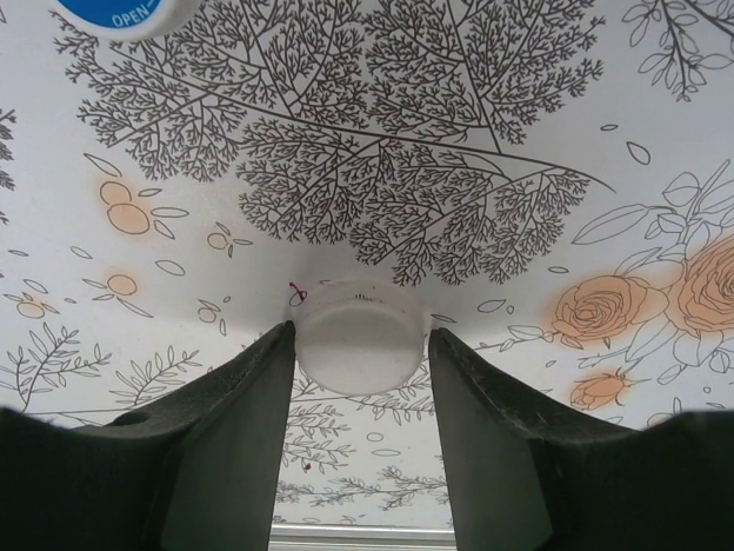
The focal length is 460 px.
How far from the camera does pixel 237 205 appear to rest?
124 mm

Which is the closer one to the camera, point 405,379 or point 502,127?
point 502,127

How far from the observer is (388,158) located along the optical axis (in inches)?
4.59

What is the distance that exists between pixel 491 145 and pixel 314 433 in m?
0.126

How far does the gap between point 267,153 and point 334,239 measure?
30 mm

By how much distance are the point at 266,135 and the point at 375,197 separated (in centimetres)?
3.2

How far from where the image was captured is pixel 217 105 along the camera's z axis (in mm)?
109

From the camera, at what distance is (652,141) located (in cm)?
11.4

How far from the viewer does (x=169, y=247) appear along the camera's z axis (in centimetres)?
13.2

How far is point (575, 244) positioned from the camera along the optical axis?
0.429 feet

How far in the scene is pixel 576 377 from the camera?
162mm

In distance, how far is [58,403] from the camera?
171 mm

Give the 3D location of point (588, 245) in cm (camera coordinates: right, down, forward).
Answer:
(6.3, -0.9, 13.1)

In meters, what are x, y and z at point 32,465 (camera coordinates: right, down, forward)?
(-0.027, 0.015, 0.037)

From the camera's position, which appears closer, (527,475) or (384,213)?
(527,475)

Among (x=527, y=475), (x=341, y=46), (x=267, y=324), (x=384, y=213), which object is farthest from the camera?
(x=267, y=324)

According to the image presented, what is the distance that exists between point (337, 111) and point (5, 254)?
0.351 ft

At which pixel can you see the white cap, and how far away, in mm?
(362, 338), 140 mm
